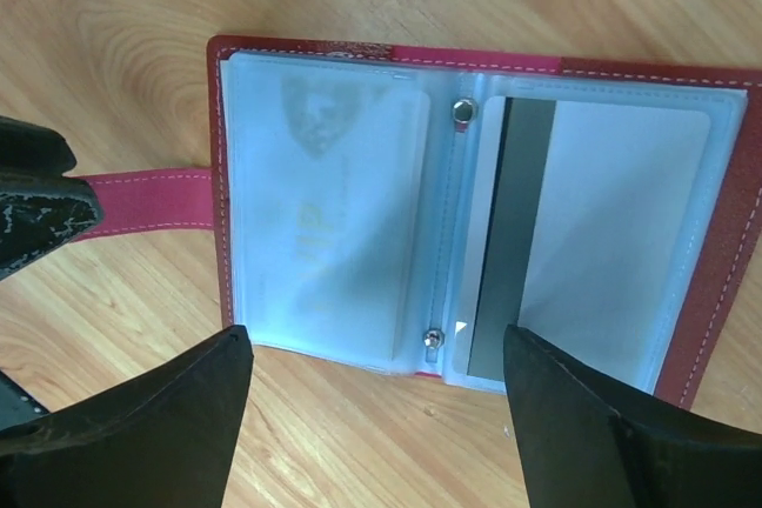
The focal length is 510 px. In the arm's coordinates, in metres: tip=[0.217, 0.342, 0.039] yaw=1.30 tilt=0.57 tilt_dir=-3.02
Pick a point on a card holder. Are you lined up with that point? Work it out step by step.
Card holder: pixel (393, 249)
Going straight down, the gripper lands at: (368, 320)
Offset right in the picture ≈ 0.009 m
Offset up in the picture ≈ 0.024 m
Picture right, in the arm's axes = (cos(yaw), sin(yaw)) = (cos(1.30), sin(1.30)) = (0.267, 0.964)
Picture up, in the arm's axes = (-sin(yaw), cos(yaw)) = (-0.964, 0.267)
Move = offset right * picture right + offset up * picture up = 0.009 * (0.267, 0.964) + 0.024 * (-0.964, 0.267) = (-0.021, 0.015) m
Goal = tip + move = (0.217, 0.342) + (-0.021, 0.015) = (0.196, 0.357) m
Length of the move = sqrt((-0.021)^2 + 0.015^2) = 0.026 m
Lined up (within 0.02 m)? 0.026 >= 0.02, so no
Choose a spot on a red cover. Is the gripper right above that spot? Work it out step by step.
Red cover: pixel (147, 205)
Going straight down, the gripper lands at: (368, 320)
Offset right in the picture ≈ -0.074 m
Offset up in the picture ≈ 0.034 m
Picture right, in the arm's axes = (cos(yaw), sin(yaw)) = (cos(1.30), sin(1.30)) = (0.267, 0.964)
Picture up, in the arm's axes = (-sin(yaw), cos(yaw)) = (-0.964, 0.267)
Move = offset right * picture right + offset up * picture up = -0.074 * (0.267, 0.964) + 0.034 * (-0.964, 0.267) = (-0.053, -0.062) m
Goal = tip + move = (0.217, 0.342) + (-0.053, -0.062) = (0.164, 0.280) m
Length of the move = sqrt((-0.053)^2 + (-0.062)^2) = 0.082 m
Lined up (within 0.02 m)? 0.082 >= 0.02, so no
